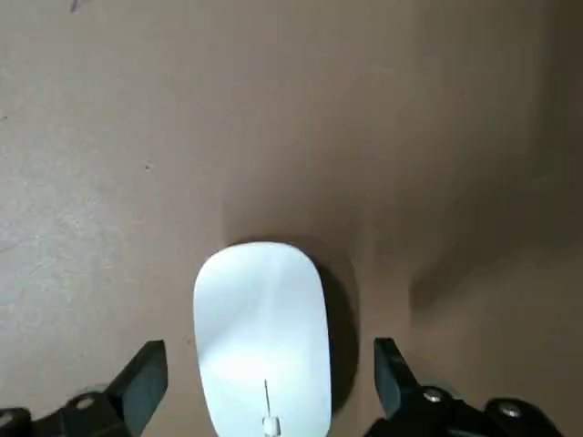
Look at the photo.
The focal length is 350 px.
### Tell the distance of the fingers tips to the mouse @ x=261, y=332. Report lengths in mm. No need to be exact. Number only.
9

